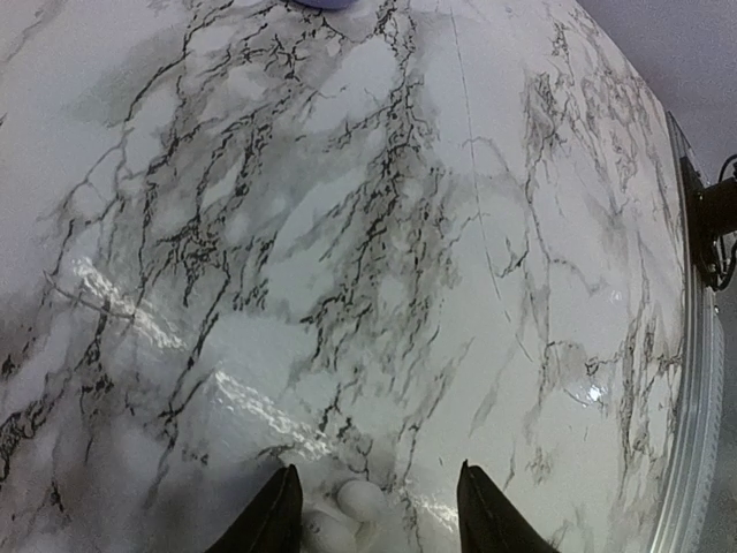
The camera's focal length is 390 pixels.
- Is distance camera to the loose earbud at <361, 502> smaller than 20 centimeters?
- yep
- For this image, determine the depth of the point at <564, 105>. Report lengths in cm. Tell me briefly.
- About 23.0 centimeters from the camera.
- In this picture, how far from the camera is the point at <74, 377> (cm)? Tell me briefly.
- Somewhere near 7.7 centimeters.
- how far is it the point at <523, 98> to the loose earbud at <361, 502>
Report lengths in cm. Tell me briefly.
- Somewhere around 22.2 centimeters.
